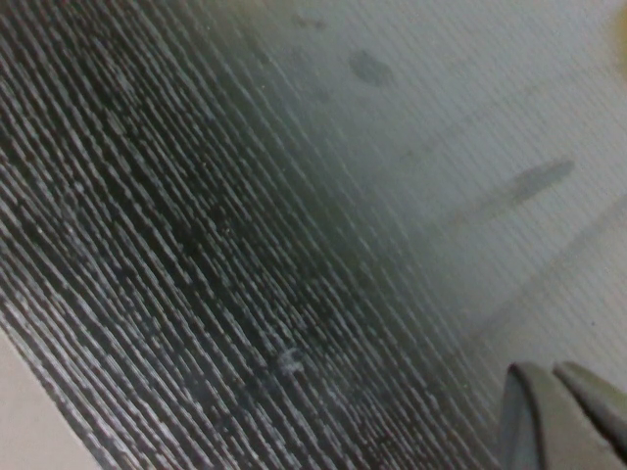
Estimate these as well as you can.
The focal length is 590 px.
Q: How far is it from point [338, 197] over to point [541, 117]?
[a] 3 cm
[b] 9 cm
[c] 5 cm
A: [b] 9 cm
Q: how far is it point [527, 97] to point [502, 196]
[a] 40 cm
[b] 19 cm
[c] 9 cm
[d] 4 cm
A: [d] 4 cm
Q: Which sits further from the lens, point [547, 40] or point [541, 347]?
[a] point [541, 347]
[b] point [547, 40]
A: [b] point [547, 40]
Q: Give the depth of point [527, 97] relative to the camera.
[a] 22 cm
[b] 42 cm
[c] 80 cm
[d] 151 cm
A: [a] 22 cm
